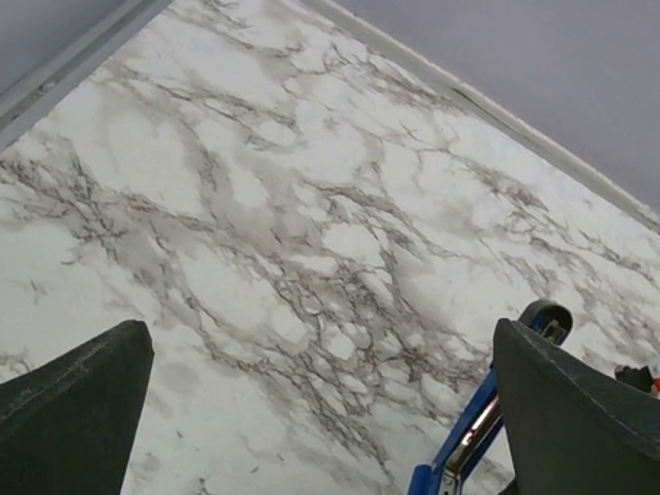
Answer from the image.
1. How far are the pincers' tips from the stapler near 441,482, in centimeters? Just the number.
32.8
